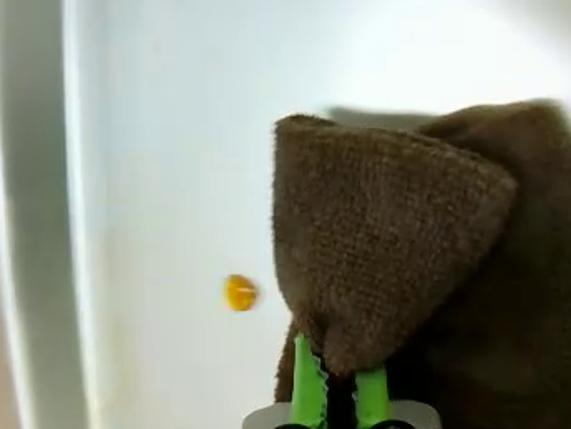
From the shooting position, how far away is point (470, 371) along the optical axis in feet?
0.447

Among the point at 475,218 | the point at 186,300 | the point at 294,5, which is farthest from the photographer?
the point at 186,300

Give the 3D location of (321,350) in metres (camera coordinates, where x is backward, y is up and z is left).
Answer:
(-0.126, -0.029, -0.008)

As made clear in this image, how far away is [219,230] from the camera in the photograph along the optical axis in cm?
18.8

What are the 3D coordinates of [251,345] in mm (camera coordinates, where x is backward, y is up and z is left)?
(-193, -42, 10)

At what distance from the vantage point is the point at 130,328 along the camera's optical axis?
21.5 centimetres

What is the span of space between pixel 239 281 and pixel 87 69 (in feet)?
0.292

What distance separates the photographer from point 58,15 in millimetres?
193

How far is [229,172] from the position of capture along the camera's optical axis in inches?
7.13

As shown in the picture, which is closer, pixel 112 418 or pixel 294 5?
pixel 294 5

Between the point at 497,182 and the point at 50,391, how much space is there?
185 mm

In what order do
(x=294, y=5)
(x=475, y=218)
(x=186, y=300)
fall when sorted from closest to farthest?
(x=475, y=218) < (x=294, y=5) < (x=186, y=300)

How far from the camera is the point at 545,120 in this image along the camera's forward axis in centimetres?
13.8

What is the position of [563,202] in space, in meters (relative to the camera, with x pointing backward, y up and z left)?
(-0.133, 0.003, -0.066)

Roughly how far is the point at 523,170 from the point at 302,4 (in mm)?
73

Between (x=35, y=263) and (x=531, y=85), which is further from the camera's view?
(x=35, y=263)

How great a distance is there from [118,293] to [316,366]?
0.364 feet

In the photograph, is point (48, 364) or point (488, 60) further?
point (48, 364)

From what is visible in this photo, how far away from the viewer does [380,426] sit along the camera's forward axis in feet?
0.335

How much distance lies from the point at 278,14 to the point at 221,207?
6.1 cm

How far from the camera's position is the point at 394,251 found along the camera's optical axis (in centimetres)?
12.4

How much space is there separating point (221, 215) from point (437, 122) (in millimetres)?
73

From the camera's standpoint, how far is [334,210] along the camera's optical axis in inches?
5.10
